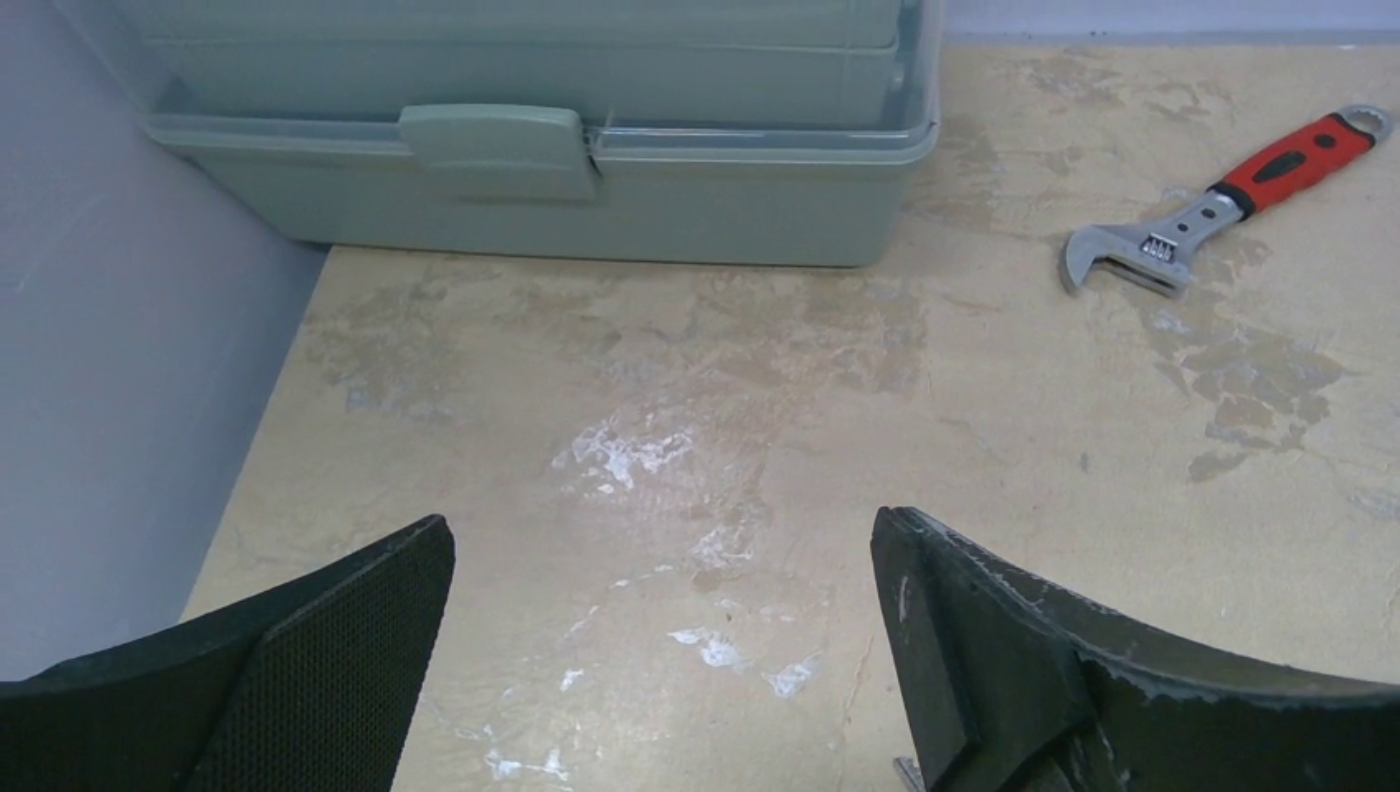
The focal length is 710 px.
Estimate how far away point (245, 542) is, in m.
0.391
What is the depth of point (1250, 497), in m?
0.360
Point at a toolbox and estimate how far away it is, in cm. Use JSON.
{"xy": [654, 131], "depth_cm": 34.4}
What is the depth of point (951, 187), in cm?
46.5
